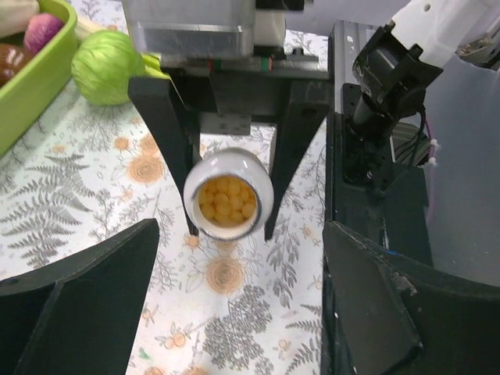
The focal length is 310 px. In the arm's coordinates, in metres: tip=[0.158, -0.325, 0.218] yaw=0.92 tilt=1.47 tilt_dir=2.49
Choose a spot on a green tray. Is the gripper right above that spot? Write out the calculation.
Green tray: pixel (32, 90)
Going straight down, the gripper lands at: (240, 229)
Error right in the image ≈ -0.258 m
Error up in the image ≈ 0.246 m
Image right, in the arm's axes = (cos(yaw), sin(yaw)) = (cos(0.92), sin(0.92)) = (0.606, 0.796)
Image up, in the arm's axes = (-sin(yaw), cos(yaw)) = (-0.796, 0.606)
Move = error right × image right + error up × image up = -0.258 × (0.606, 0.796) + 0.246 × (-0.796, 0.606) = (-0.352, -0.056) m
New position = tip + move = (0.158, -0.325) + (-0.352, -0.056) = (-0.194, -0.381) m
Distance to move = √((-0.352)² + (-0.056)²) = 0.356 m
Lined up (within 0.02 m)? 0.356 ≥ 0.02, so no
